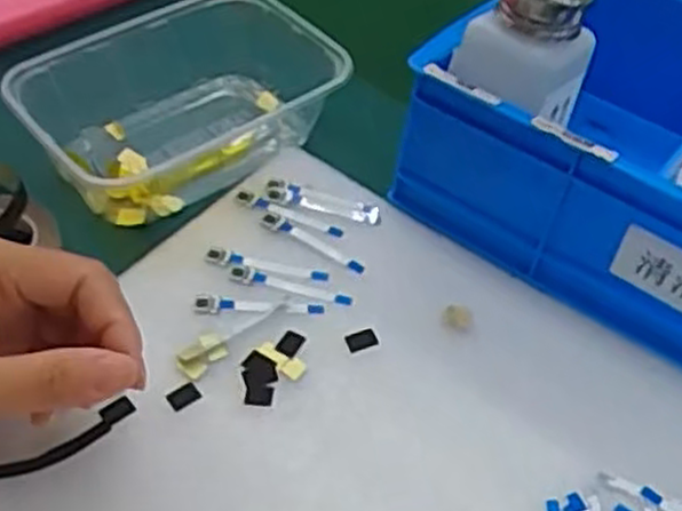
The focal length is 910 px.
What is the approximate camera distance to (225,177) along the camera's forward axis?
49.8cm

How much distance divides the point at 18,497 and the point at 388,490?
0.479 ft

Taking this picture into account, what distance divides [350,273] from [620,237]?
0.414 ft

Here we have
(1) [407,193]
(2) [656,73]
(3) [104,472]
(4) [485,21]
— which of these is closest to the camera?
(3) [104,472]

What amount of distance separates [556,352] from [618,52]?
0.197 m

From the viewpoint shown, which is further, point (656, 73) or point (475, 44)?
point (656, 73)

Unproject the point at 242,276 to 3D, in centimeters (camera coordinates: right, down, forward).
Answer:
(-4.8, 1.0, 44.0)

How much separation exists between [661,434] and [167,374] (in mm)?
213

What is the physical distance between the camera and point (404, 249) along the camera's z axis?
459mm

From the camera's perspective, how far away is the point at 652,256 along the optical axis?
403 mm

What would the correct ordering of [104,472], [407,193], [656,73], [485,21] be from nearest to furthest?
[104,472], [485,21], [407,193], [656,73]

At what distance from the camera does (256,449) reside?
0.378m

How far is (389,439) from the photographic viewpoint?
15.16 inches

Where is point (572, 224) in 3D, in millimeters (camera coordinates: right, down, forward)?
(106, -14, 421)

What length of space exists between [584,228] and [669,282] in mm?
44

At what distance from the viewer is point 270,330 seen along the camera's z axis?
0.415 metres

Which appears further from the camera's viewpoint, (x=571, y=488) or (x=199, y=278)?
(x=199, y=278)

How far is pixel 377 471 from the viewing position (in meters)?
0.374

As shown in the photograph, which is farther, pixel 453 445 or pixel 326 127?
pixel 326 127

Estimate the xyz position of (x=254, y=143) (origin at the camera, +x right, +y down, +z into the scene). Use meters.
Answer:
(-0.049, -0.064, 0.516)

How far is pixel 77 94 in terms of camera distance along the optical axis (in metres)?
0.518

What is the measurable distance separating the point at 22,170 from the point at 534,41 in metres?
0.271

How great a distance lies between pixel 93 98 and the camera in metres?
0.522
